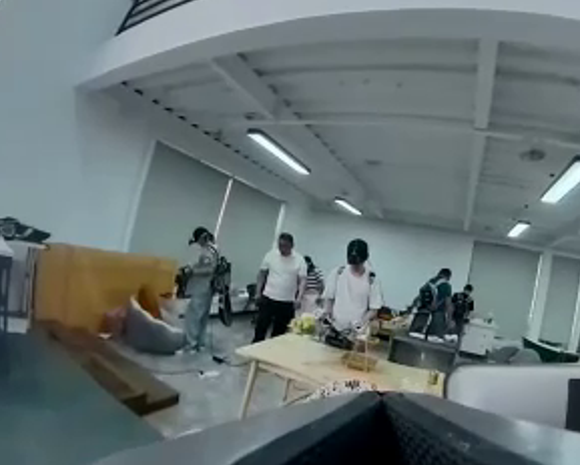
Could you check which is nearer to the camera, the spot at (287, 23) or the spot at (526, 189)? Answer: Looks like the spot at (287, 23).
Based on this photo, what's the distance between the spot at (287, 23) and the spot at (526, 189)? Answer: About 3.28 m apart.
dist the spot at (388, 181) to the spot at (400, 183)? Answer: My estimate is 0.20 m.
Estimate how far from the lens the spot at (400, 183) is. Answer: Looks like 4.26 m.
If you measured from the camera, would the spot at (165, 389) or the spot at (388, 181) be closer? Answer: The spot at (165, 389).
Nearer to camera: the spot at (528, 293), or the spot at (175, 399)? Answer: The spot at (175, 399) is closer.
